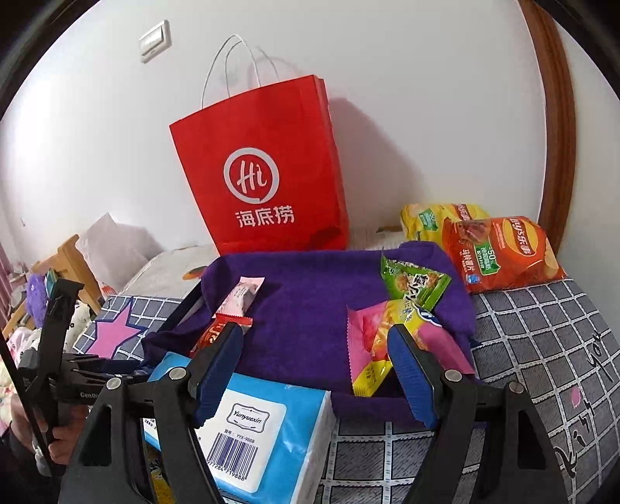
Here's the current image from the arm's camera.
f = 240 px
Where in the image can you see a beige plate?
There isn't a beige plate in this view.
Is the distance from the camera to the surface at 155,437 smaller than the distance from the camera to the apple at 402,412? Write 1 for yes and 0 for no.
I can't find the apple in this picture.
